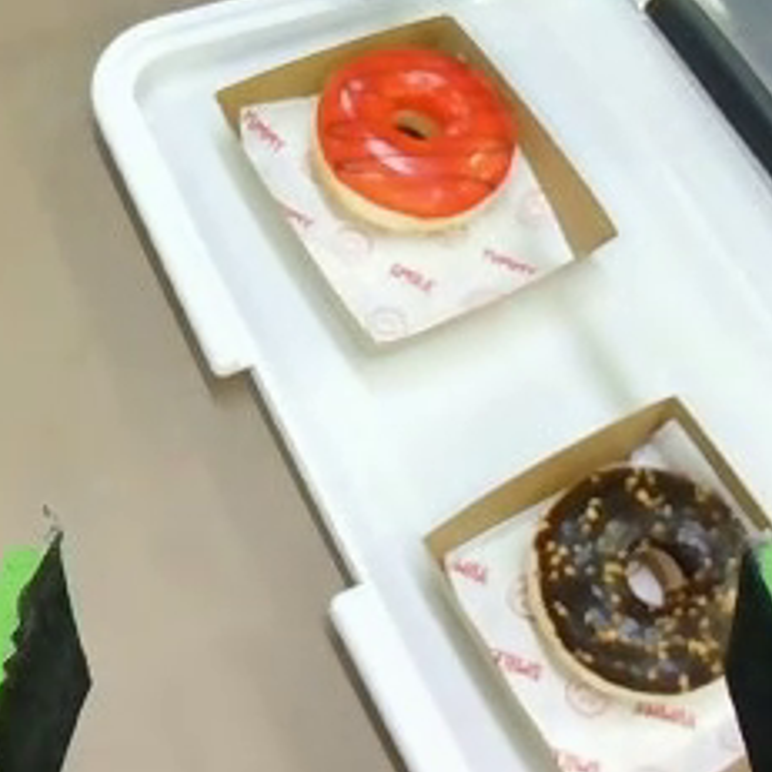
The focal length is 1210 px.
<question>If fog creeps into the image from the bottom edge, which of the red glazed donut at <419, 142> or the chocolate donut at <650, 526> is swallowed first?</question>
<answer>the chocolate donut</answer>
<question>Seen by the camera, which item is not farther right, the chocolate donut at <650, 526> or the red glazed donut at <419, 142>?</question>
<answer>the red glazed donut</answer>
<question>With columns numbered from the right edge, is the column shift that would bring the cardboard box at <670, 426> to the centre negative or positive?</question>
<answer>positive</answer>
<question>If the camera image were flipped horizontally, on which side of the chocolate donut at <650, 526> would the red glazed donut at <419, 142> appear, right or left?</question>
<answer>right</answer>
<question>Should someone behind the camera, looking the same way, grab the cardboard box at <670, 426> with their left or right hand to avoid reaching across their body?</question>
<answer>right</answer>
